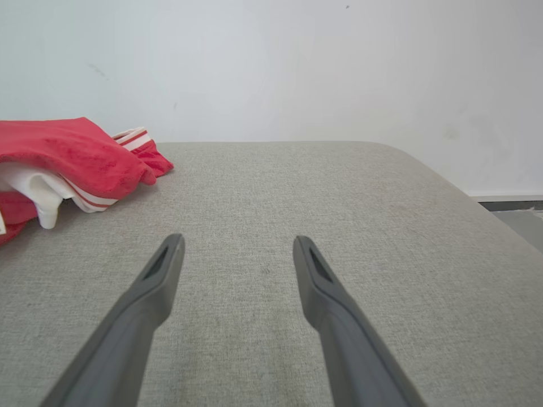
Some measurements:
How much distance separates the camera from the surface at x=432, y=31?
=> Approx. 24.6 inches
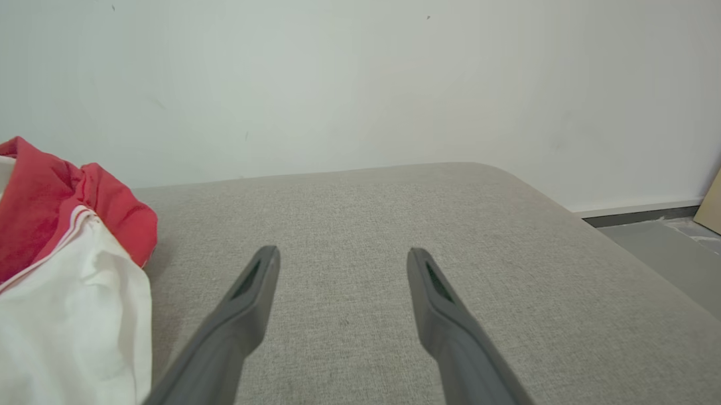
How much distance separates the camera from the surface at x=458, y=55?
=> Approx. 25.7 inches
